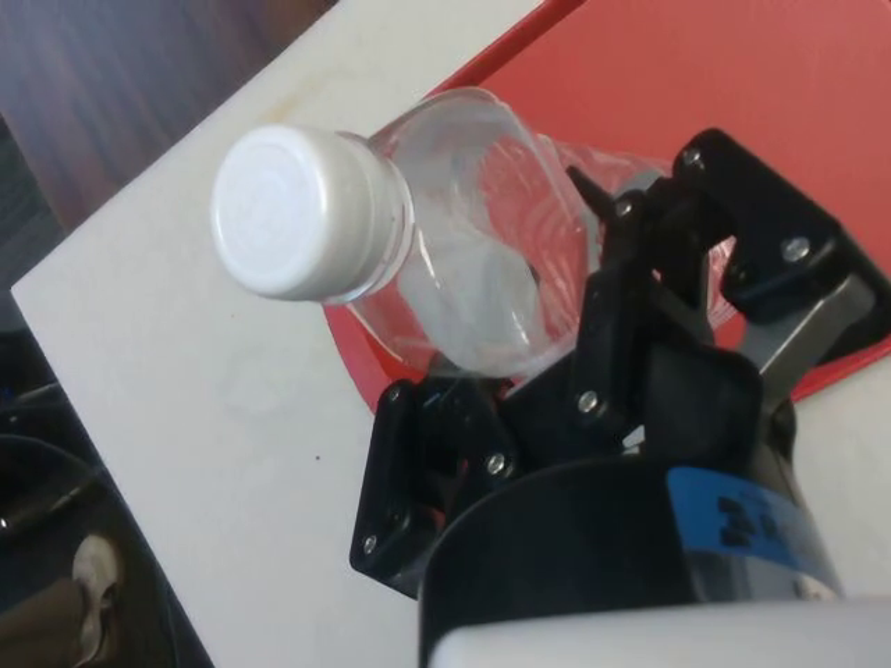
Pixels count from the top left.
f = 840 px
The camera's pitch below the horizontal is 68°.
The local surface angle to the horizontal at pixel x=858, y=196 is 1°.
